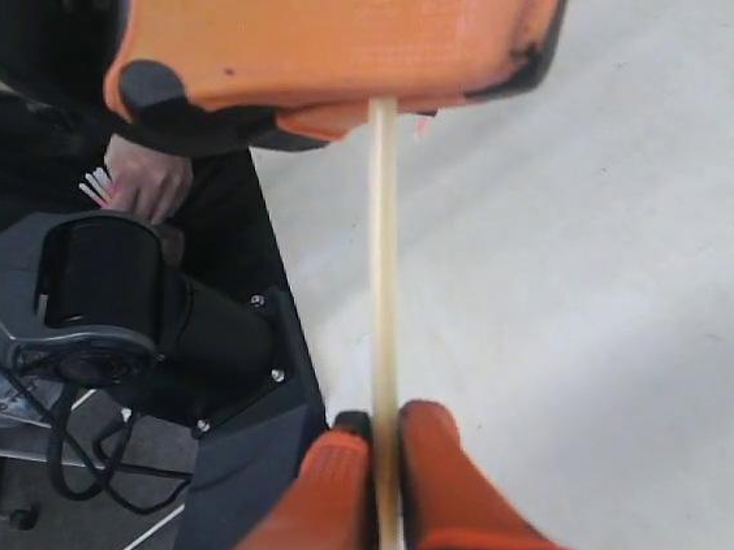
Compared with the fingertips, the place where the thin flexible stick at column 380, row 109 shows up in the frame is higher.
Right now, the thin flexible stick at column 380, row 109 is 0.064 metres from the gripper tips.
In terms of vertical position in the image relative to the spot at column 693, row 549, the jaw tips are further up.
